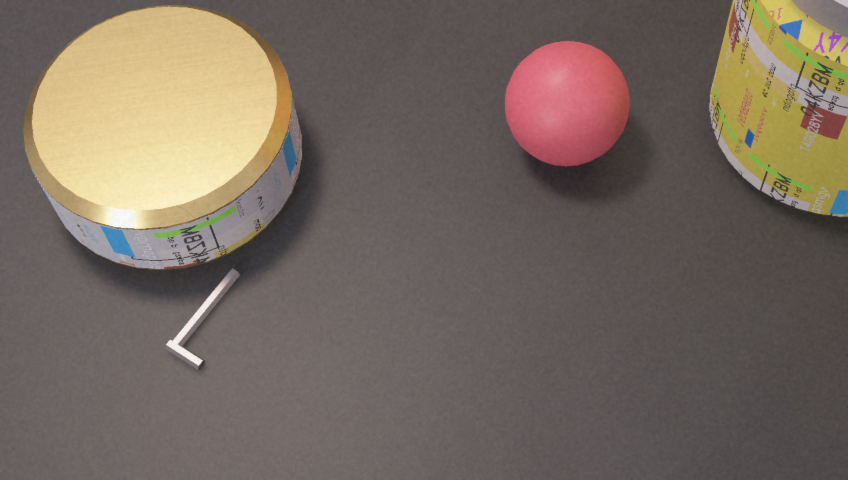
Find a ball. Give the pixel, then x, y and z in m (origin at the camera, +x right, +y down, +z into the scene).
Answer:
(567, 103), at (0.044, -0.042, 0.403)

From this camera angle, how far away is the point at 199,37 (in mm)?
424

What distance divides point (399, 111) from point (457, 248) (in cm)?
5.7

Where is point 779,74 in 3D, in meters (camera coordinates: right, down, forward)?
(0.101, -0.047, 0.373)

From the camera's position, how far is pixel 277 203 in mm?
422

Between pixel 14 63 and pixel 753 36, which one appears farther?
pixel 14 63

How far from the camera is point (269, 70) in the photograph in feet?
1.366

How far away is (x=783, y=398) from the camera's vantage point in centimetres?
39.2

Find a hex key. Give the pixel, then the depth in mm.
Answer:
(196, 321), 410 mm

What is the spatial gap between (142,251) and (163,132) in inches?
1.47

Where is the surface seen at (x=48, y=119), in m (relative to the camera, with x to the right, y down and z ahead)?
(-0.117, -0.038, 0.411)

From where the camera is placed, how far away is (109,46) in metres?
0.424

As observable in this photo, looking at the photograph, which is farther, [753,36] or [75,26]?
[75,26]

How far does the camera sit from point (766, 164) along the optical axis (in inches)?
16.04

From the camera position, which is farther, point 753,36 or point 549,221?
point 549,221

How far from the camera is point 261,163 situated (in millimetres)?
402

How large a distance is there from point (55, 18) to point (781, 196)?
0.858 ft

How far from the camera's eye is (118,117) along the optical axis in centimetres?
41.0

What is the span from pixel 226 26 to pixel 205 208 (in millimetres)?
66
